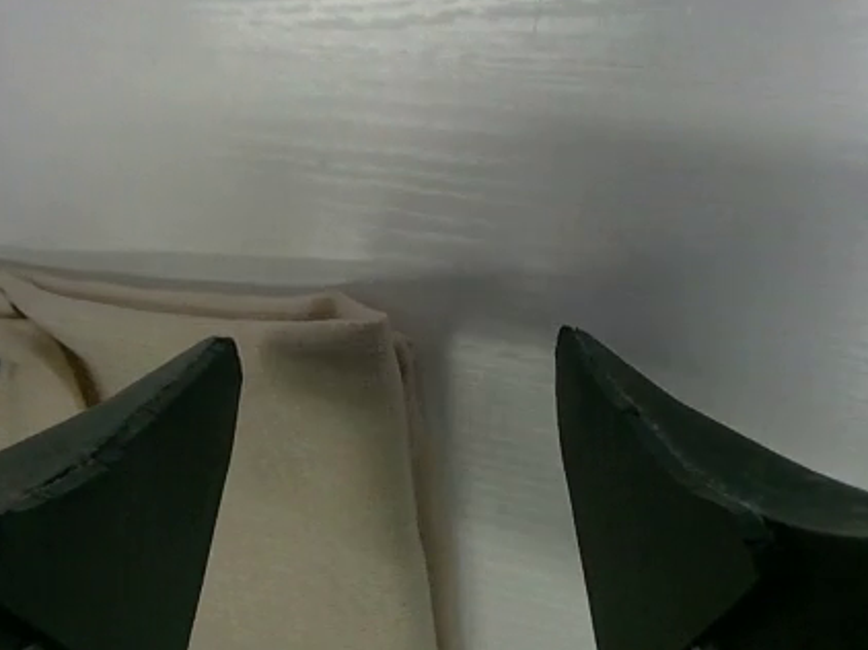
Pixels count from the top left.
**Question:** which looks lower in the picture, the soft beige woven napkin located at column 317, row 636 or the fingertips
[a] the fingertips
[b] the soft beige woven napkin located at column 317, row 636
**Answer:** [b] the soft beige woven napkin located at column 317, row 636

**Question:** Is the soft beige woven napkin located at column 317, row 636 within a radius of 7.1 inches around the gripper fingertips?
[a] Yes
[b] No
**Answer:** [a] Yes

